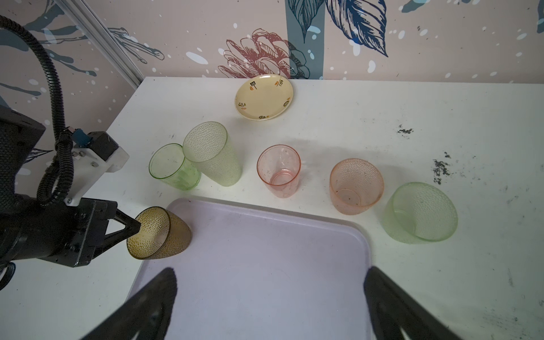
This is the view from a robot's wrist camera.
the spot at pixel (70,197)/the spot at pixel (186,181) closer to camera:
spot at pixel (70,197)
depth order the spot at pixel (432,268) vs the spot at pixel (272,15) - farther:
spot at pixel (272,15)
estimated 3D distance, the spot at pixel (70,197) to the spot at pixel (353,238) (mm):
382
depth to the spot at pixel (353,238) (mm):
313
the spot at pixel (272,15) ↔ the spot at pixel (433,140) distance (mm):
417
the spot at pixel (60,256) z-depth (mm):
204
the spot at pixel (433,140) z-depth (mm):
370
